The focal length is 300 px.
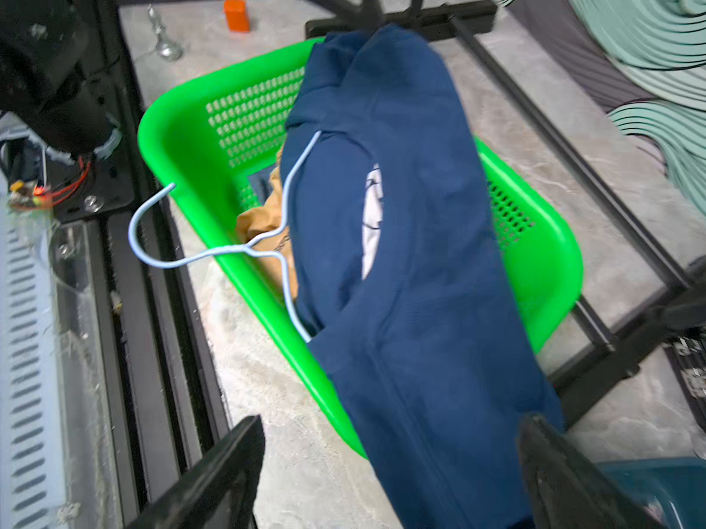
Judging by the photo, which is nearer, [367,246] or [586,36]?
[367,246]

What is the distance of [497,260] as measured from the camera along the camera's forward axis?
0.765 ft

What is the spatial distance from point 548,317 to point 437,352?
0.120 m

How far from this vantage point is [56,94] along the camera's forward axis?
0.303 meters

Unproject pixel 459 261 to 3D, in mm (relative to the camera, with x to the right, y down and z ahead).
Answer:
(85, -2, 225)

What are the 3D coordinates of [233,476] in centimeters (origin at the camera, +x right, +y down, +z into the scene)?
(-3.2, 5.5, 8.7)

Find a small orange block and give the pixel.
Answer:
(235,16)

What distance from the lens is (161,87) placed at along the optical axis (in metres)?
0.436

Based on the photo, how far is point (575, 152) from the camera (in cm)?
42.0

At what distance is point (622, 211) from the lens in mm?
382

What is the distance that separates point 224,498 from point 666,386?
47.2 centimetres

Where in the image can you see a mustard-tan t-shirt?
(264, 225)

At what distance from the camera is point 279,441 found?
273 mm

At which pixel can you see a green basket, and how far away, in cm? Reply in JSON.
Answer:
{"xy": [184, 124], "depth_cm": 29.9}

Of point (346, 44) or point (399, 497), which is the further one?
point (346, 44)

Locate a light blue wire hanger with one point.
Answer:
(167, 265)

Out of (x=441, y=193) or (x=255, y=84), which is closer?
(x=441, y=193)

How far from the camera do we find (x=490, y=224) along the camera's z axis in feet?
0.810

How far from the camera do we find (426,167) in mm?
248

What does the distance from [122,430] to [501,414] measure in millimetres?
299

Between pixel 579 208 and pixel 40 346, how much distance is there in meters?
0.638
